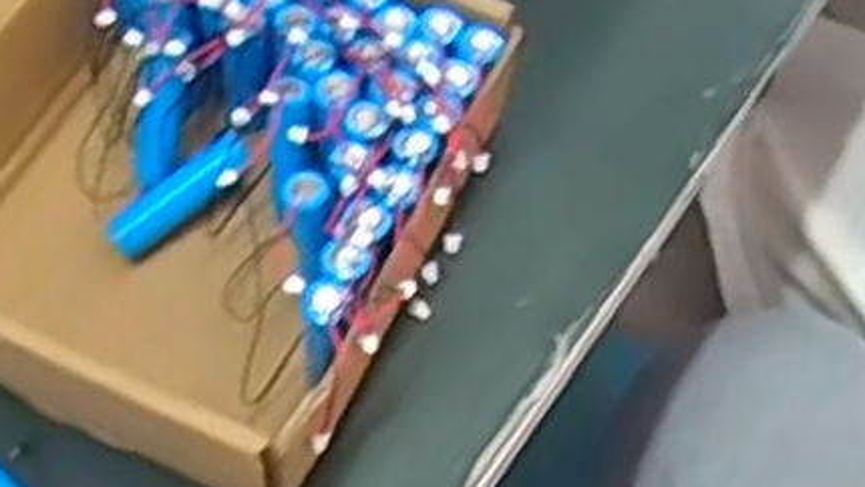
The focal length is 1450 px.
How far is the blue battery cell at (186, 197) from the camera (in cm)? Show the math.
Edges: (113, 247), (247, 149)
True size ≈ 5.2 cm
Size in the image = √((247 − 113)² + (247 − 149)²) = 166 px
Depth = focal length × true size / size in the image = 1450 × 5.2 / 166 = 45.4 cm
